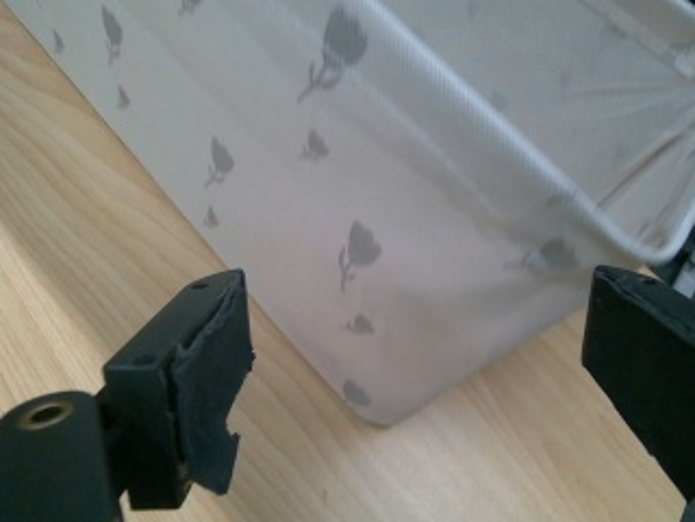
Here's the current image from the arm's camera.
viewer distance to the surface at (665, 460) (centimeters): 7
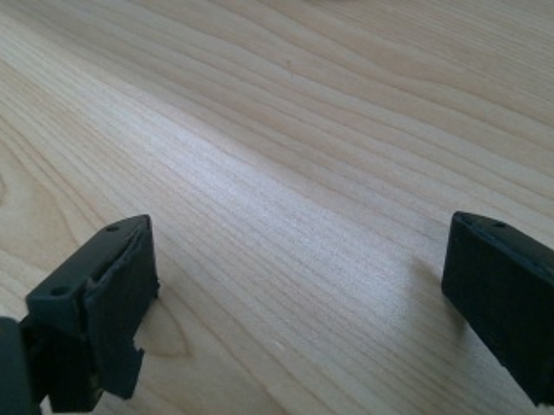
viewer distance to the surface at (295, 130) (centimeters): 13
